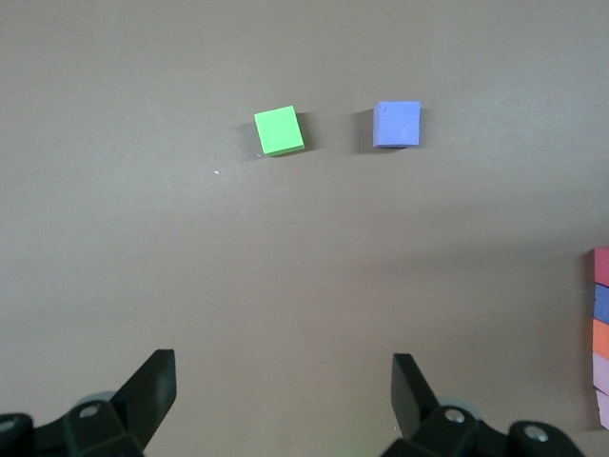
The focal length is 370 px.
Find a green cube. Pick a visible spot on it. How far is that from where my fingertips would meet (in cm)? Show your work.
Where the fingertips would meet: pixel (284, 372), depth ~ 16.4 cm
Green cube: pixel (279, 130), depth ~ 54.4 cm
Ahead = object depth - fingertip depth = 54.4 - 16.4 = 38.0 cm
Right of the fingertips ~ -3.1 cm
Down from the fingertips ~ -21.2 cm
Straight-line distance = sqrt(ahead**2 + right**2 + down**2) = sqrt(38.0**2 + (-3.1)**2 + (-21.2)**2) = 43.6 cm
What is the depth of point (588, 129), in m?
0.59
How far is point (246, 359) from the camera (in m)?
0.66
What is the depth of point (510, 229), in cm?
61.5
